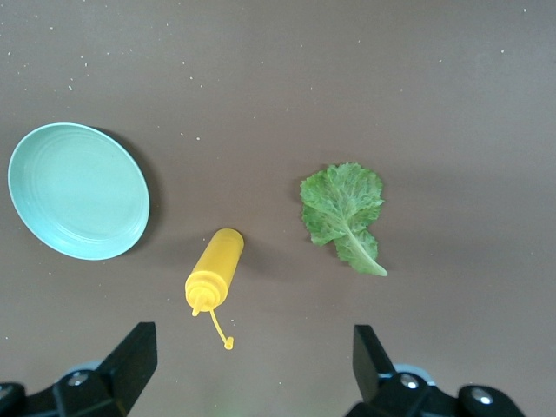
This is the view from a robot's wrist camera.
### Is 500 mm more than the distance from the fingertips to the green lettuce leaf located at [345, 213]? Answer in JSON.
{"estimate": true}

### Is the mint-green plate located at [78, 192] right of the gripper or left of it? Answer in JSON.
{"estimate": "left"}

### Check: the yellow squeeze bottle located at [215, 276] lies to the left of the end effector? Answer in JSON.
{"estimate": true}

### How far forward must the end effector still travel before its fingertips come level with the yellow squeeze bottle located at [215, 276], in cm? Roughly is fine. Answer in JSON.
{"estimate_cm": 20}

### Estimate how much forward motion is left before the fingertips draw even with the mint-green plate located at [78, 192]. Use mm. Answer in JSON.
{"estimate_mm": 332}

